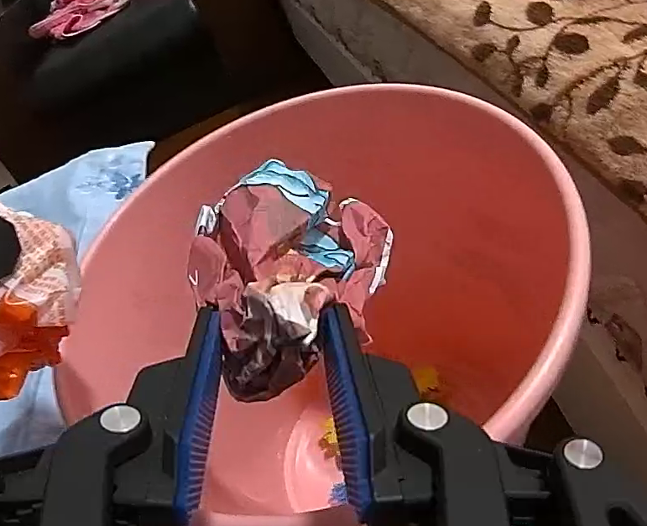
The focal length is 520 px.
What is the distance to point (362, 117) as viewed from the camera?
26.4cm

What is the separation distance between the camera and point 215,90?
1308 mm

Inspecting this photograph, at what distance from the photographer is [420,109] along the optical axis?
244mm

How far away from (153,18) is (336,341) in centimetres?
129.3

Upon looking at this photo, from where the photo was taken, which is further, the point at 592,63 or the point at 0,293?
the point at 592,63

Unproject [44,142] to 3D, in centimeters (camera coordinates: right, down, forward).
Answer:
(-77.8, -32.2, 126.2)

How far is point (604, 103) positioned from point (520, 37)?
3.43 inches

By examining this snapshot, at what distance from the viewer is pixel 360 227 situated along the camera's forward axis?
150mm

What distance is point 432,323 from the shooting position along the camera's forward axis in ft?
1.17

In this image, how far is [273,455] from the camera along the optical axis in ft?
1.07

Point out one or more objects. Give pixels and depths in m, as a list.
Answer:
- crumpled foil wrapper (280, 278): 0.125 m

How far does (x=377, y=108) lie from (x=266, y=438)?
21.8 centimetres

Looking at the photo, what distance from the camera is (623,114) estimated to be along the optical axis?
0.747ft

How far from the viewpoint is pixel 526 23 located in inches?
11.73

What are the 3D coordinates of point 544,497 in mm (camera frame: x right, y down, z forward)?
(36, 39, 73)

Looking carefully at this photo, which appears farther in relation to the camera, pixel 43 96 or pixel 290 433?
pixel 43 96

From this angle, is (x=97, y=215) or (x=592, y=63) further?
(x=97, y=215)

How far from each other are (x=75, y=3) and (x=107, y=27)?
200 millimetres
